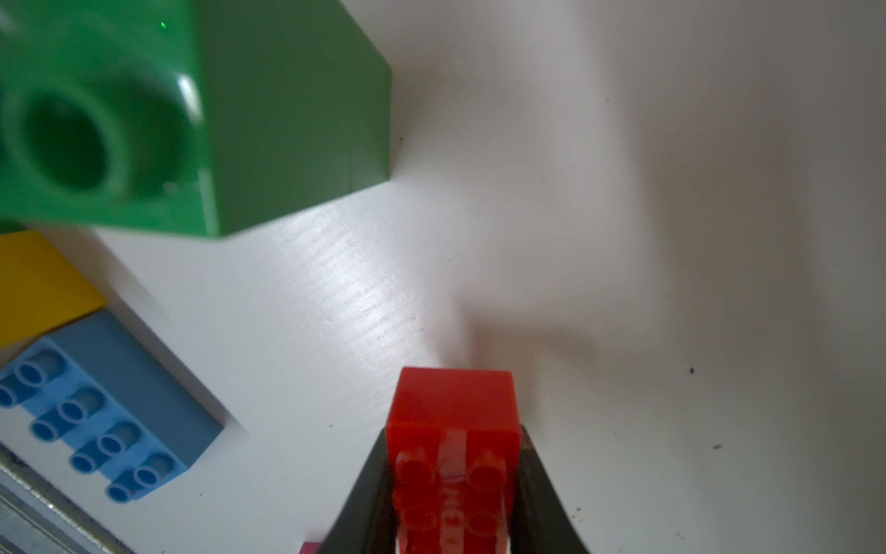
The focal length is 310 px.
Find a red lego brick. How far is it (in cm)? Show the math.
Position in the image: (453, 420)
Endpoints: (390, 460), (517, 460)
Size in the image = 517 - 390 = 127 px
Physical size ~ 3.1 cm
Distance = focal length * physical size / size in the image = 310 * 3.1 / 127 = 7.6 cm
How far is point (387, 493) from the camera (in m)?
0.076
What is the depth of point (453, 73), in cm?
9.2
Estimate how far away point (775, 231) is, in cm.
10.9
